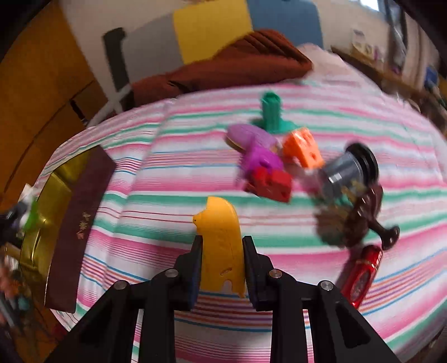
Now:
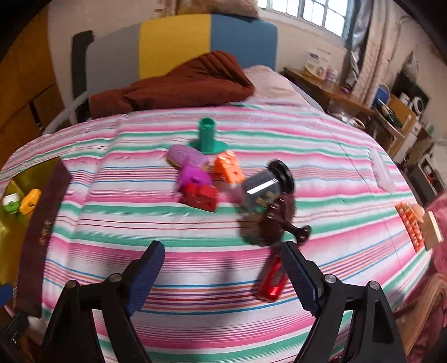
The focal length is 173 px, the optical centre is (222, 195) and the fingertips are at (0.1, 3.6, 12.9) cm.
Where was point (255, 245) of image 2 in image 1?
[334, 246]
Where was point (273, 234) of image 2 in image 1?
[357, 235]
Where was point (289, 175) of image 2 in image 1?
[373, 160]
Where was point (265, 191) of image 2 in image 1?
[348, 178]
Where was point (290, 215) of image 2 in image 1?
[378, 210]
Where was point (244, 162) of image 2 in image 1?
[318, 144]
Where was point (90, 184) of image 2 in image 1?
[137, 171]
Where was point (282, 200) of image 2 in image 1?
[373, 192]
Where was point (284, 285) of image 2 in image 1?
[365, 296]
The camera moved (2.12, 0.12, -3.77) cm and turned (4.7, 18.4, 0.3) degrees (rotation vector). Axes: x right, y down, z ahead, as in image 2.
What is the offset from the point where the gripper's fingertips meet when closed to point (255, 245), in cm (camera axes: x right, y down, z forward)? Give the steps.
In image 1: (334, 246)
Lens distortion: too large to triangulate
Estimated depth: about 19.3 cm
Right of the camera: about 3.9 cm
Down from the camera: about 5.8 cm
From the fingertips = (right, down, depth) - fingertips = (3.9, 5.8, 19.3) - (0.1, 3.6, 12.9) = (3.8, 2.2, 6.4) cm
If I closed now, would that point be between the fingertips? no
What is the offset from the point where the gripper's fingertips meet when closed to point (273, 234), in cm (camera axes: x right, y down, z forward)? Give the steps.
In image 1: (357, 235)
Lens distortion: too large to triangulate
Estimated depth: about 17.5 cm
Right of the camera: about 5.5 cm
Down from the camera: about 4.2 cm
From the fingertips = (right, down, depth) - fingertips = (5.5, 4.2, 17.5) - (0.1, 3.6, 12.9) = (5.4, 0.6, 4.6) cm
If I closed now, would that point be between the fingertips? no
